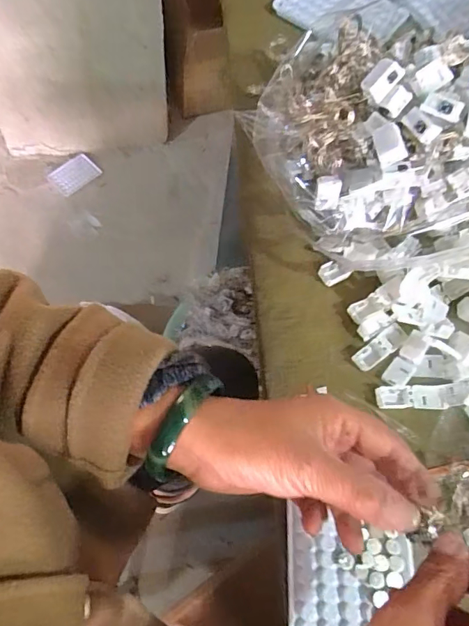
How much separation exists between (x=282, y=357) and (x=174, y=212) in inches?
37.61

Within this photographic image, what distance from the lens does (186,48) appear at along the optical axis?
121.2 cm

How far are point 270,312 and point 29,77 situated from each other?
0.978 meters

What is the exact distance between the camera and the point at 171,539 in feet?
3.151

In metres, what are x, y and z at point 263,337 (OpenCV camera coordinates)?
(0.024, 0.025, 0.412)

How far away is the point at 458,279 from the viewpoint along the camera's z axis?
0.429 meters

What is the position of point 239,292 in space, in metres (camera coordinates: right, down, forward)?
(0.006, -0.033, 0.885)

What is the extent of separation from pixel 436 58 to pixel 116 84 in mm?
971

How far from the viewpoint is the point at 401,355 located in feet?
1.326

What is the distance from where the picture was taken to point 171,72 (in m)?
1.299

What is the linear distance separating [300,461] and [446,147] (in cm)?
27.7

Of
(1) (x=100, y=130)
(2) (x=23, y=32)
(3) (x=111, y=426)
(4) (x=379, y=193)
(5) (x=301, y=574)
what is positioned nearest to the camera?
(3) (x=111, y=426)

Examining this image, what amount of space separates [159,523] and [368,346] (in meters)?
0.777

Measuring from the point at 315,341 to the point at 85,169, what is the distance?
1.078 meters

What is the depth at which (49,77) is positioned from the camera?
108.2 cm

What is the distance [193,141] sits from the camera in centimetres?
135.4

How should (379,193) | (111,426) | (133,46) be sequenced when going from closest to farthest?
(111,426) < (379,193) < (133,46)

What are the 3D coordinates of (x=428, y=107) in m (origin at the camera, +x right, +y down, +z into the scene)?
(0.138, -0.145, 0.365)

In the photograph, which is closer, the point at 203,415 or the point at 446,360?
the point at 203,415

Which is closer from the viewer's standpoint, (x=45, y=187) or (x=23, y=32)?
(x=23, y=32)

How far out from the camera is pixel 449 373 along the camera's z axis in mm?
397

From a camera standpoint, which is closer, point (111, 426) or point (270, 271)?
point (111, 426)

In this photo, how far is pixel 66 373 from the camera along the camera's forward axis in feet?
0.820
